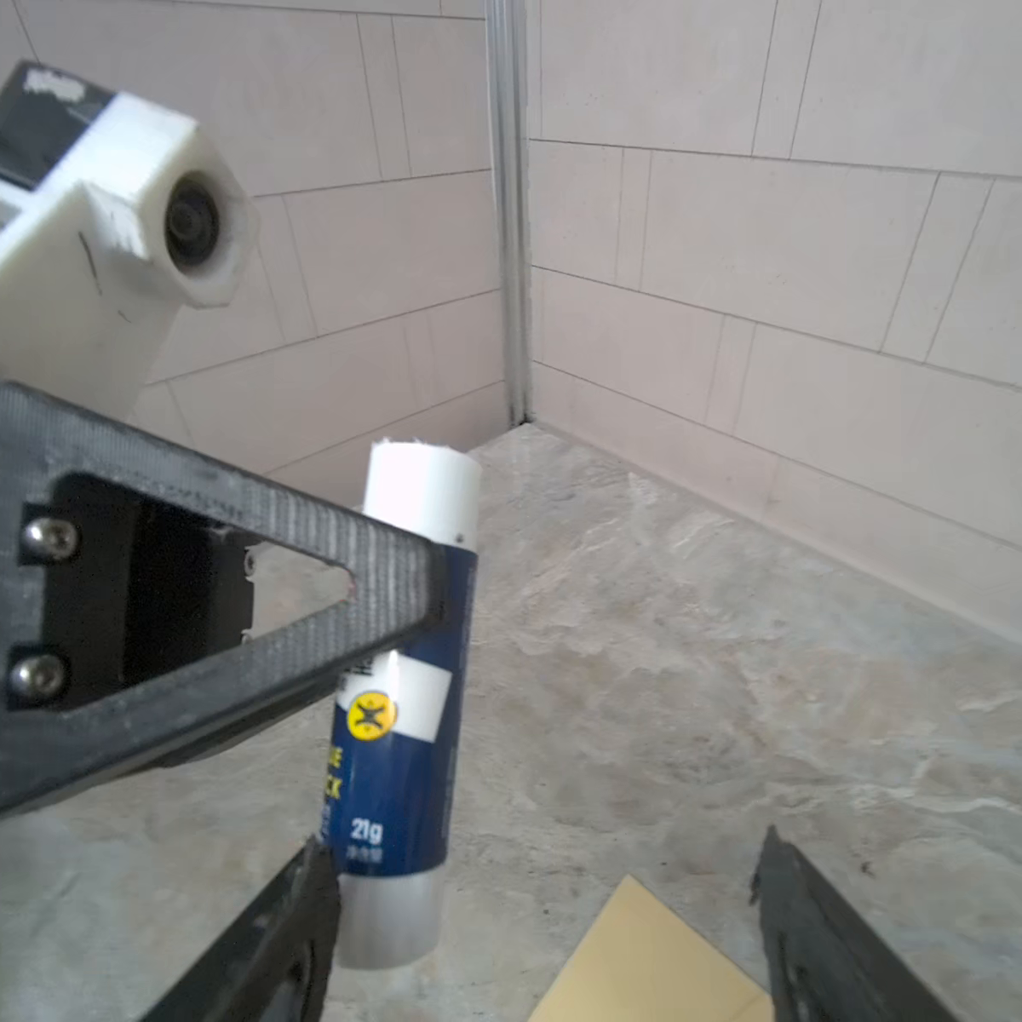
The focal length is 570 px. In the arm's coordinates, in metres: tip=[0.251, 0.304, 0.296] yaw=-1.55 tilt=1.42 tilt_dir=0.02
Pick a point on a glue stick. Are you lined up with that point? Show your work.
Glue stick: at (398, 754)
Going straight down, the gripper lands: below the picture
Gap right in the picture ~ -0.026 m
Gap up in the picture ~ 0.018 m
Picture right, in the arm's axes = (cos(yaw), sin(yaw)) = (cos(-1.55), sin(-1.55)) = (0.021, -1.000)
Picture up, in the arm's axes = (-sin(yaw), cos(yaw)) = (1.000, 0.021)
Move = gap right * picture right + gap up * picture up = -0.026 * (0.021, -1.000) + 0.018 * (1.000, 0.021) = (0.017, 0.026) m
Target = tip + move = (0.251, 0.304) + (0.017, 0.026) = (0.268, 0.330) m
Length of the move = sqrt(0.017**2 + 0.026**2) = 0.031 m
Lined up (within 0.02 m)? 0.031 >= 0.02, so no
